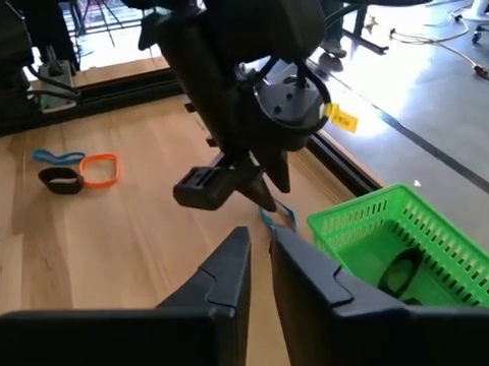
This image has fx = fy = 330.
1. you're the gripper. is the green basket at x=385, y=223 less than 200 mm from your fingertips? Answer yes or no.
No.
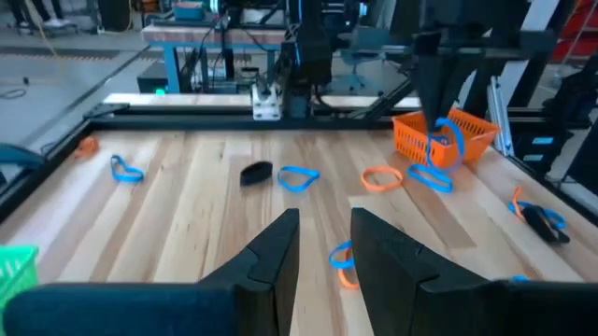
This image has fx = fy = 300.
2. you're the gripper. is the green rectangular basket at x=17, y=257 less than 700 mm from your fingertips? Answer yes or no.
Yes.
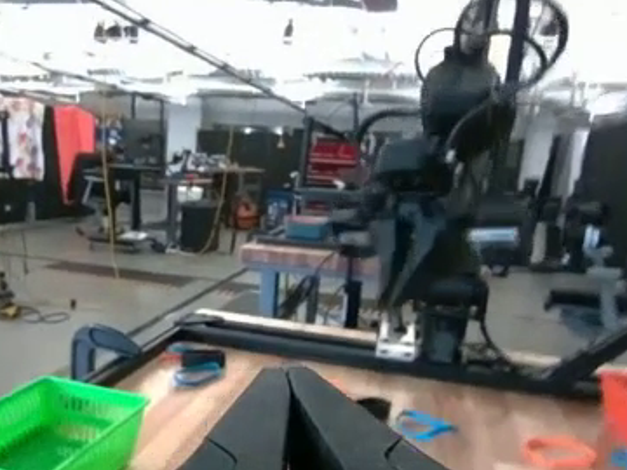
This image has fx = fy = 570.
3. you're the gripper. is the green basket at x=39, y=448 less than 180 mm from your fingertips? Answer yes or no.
No.
